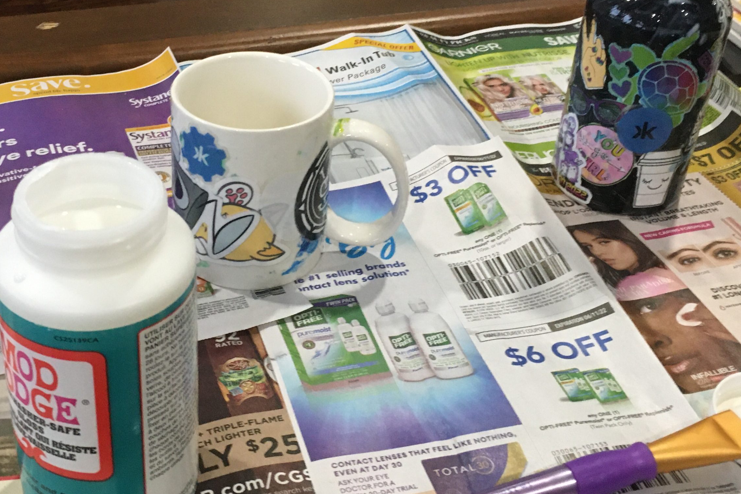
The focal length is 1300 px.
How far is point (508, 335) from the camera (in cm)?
63.0
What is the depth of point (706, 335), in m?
0.63
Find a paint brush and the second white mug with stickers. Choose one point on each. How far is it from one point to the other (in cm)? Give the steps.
Paint brush: at (606, 471), depth ≈ 54.5 cm
Second white mug with stickers: at (264, 168), depth ≈ 60.9 cm
Offset in the image plane ≈ 19.1 cm
Depth offset = 60.9 - 54.5 = 6.4 cm
Total distance = sqrt(offset in the image plane^2 + depth offset^2) = sqrt(19.1^2 + 6.4^2) = 20.1 cm
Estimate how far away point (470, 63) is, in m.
0.83
